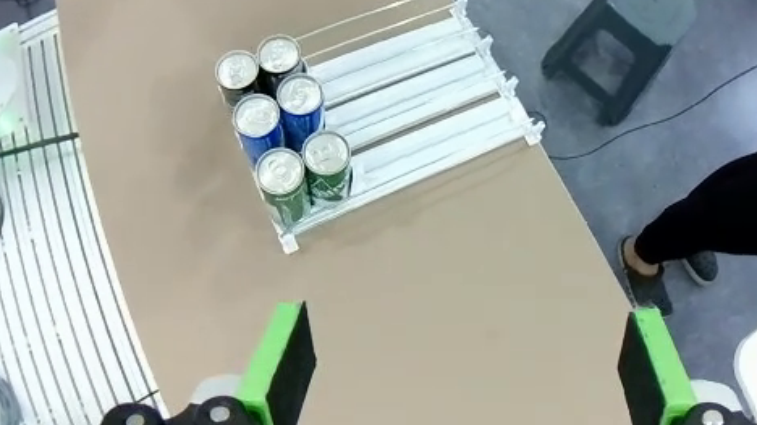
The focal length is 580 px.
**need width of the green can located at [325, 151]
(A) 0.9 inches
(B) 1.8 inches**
B

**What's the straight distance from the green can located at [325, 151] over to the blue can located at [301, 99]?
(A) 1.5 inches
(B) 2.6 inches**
B

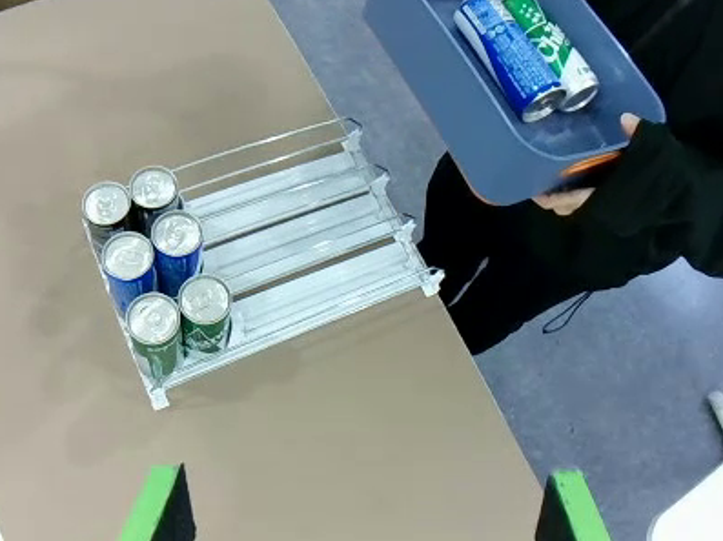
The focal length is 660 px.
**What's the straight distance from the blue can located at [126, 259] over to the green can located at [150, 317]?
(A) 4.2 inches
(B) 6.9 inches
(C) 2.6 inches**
C

